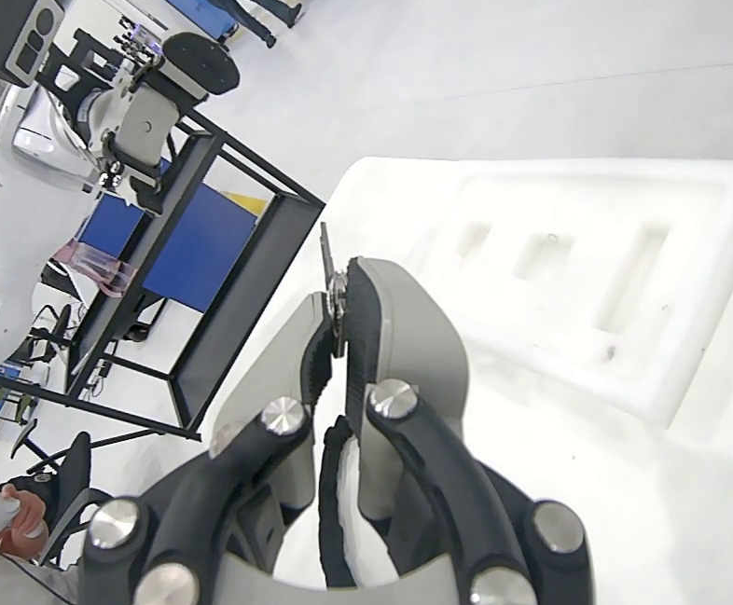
the spot at pixel 380,73 camera depth (mm): 2281
the spot at pixel 265,435 camera depth (mm): 82
the spot at pixel 82,179 camera depth (mm): 459
the spot at pixel 165,72 camera depth (mm): 322
the spot at pixel 300,171 camera depth (mm): 2447
the spot at pixel 447,559 camera depth (mm): 66
Euclidean distance the spot at pixel 380,73 to the spot at pixel 165,72 (mm): 2229
the spot at pixel 165,118 depth value (mm): 345
